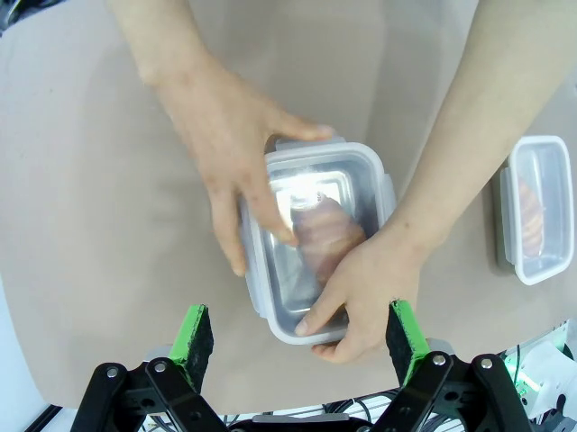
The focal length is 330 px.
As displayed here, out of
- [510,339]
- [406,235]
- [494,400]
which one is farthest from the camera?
[510,339]

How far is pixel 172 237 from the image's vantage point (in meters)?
0.36

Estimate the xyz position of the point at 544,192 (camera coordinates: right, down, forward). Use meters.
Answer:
(0.383, -0.043, 0.382)

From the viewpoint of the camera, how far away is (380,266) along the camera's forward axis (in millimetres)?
247

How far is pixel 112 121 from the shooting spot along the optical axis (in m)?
0.34

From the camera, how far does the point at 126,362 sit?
362 millimetres

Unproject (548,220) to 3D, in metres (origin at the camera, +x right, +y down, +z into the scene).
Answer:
(0.392, 0.000, 0.382)

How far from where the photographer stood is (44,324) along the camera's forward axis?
348 millimetres

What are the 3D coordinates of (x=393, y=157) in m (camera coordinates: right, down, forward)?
(0.125, -0.076, 0.369)

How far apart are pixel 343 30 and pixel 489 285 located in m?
0.40

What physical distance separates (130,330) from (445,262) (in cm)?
40.9

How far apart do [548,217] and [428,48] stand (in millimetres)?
304

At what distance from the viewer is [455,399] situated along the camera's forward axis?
0.09m

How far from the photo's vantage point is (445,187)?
0.22 meters

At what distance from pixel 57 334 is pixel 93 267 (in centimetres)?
12.5

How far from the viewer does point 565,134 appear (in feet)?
1.29

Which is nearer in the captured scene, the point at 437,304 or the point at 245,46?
the point at 245,46

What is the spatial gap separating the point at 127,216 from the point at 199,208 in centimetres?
8.8

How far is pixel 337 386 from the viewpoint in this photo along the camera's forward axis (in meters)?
0.39

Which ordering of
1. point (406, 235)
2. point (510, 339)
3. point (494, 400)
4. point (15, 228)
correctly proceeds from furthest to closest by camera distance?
point (510, 339) > point (15, 228) > point (406, 235) > point (494, 400)

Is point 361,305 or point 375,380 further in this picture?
point 375,380

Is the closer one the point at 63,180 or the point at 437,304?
the point at 63,180

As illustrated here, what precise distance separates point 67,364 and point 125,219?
239mm
